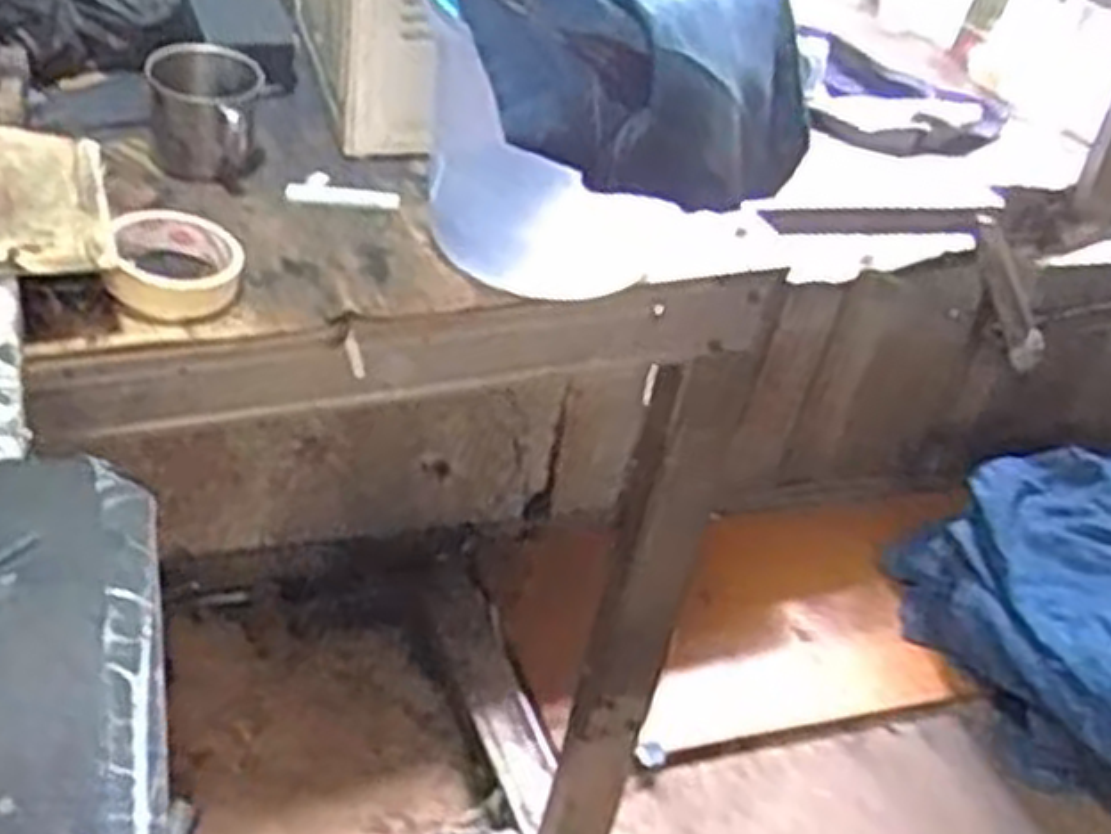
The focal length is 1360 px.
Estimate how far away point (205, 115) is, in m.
0.961
